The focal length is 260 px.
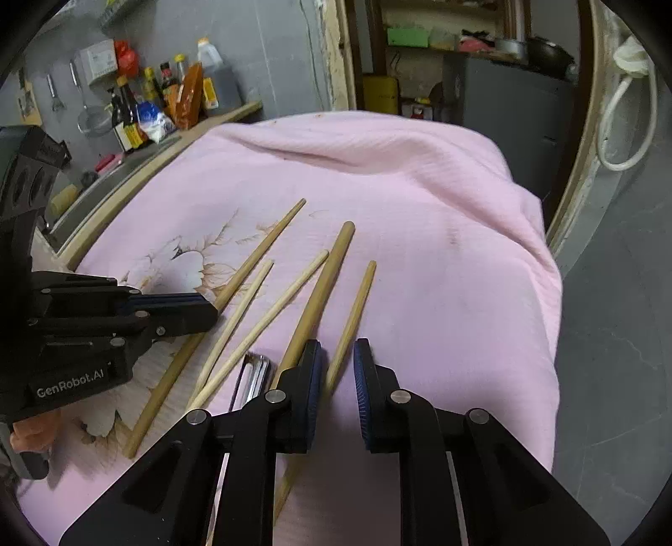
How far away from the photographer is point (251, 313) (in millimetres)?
146

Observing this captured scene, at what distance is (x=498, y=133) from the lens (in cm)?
72.1

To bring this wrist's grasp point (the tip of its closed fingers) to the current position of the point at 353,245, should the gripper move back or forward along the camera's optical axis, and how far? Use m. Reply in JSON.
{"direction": "forward", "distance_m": 0.038}

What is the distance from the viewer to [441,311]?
12.6cm

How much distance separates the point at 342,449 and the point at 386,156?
0.21 m

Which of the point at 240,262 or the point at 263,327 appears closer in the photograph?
the point at 263,327

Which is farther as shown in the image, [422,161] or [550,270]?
[422,161]

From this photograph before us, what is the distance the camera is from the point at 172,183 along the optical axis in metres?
0.28

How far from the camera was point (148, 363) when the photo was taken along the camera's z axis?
130 millimetres

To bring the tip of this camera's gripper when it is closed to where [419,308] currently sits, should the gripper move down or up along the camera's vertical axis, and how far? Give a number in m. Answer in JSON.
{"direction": "up", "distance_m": 0.022}

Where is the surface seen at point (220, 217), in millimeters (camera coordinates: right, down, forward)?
(-100, -56, 208)

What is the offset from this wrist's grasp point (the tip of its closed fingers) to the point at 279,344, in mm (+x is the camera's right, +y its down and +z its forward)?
(-29, -3, 0)

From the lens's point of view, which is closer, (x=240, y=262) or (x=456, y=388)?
(x=456, y=388)

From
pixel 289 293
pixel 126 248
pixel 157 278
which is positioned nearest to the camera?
pixel 289 293

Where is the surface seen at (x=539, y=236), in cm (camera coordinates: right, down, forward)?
(14.5, -3.1, 13.8)

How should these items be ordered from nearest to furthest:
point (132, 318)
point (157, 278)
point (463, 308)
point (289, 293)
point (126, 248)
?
point (132, 318)
point (463, 308)
point (289, 293)
point (157, 278)
point (126, 248)

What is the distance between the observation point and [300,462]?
90mm

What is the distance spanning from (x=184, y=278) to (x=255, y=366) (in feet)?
0.32

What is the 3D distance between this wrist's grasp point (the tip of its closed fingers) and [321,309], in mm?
24

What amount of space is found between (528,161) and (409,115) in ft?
3.02

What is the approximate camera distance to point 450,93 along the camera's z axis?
84.2 centimetres

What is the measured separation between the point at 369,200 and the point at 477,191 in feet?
0.28

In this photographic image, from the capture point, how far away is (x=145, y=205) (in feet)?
0.86

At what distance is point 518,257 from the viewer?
5.38 inches

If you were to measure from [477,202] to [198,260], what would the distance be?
8.31 inches

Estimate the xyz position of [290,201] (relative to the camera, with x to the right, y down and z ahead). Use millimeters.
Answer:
(-36, -66, 207)

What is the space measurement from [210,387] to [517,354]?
15.9 centimetres
